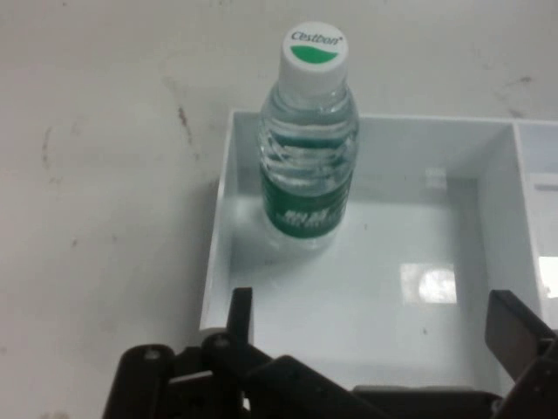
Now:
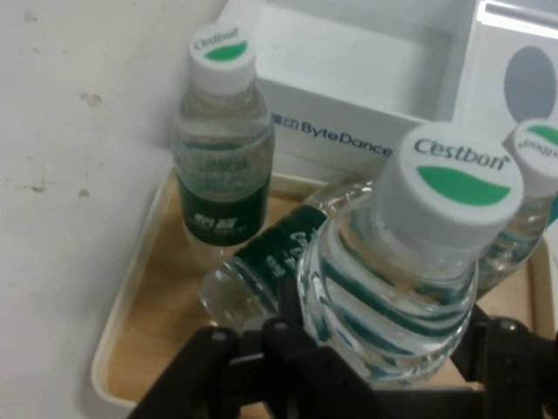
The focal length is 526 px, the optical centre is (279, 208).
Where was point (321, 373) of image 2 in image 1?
on the gripper
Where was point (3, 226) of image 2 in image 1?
out of view
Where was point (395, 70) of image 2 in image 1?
[429, 255]
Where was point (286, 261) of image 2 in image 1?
out of view
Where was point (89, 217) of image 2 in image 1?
out of view
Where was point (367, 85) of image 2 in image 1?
[403, 288]
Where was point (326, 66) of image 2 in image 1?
[347, 274]
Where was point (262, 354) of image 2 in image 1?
moved
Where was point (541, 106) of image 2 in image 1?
out of view
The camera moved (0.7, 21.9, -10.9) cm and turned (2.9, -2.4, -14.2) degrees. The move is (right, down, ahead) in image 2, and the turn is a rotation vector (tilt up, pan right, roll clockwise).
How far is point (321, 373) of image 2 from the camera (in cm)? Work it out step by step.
Same point in image 1: it moves with the camera, so can't triangulate
Depth by eye: about 10.4 cm
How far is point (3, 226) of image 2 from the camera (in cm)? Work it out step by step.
Same point in image 1: out of view, so can't triangulate
Depth by eye: about 40.0 cm
